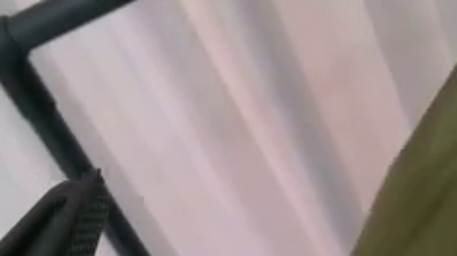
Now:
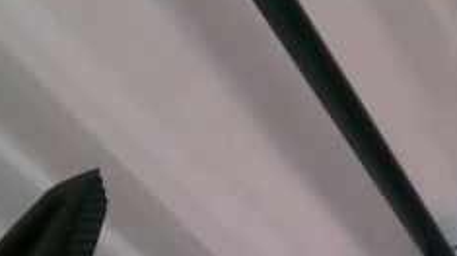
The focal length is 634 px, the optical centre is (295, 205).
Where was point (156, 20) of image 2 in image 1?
[23, 164]
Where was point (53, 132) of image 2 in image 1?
out of view
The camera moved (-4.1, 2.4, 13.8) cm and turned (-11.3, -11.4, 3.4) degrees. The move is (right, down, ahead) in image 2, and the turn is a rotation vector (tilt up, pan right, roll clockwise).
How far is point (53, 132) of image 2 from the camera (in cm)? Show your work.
Match in image 1: out of view, so can't triangulate
Depth by eye ≈ 115.1 cm
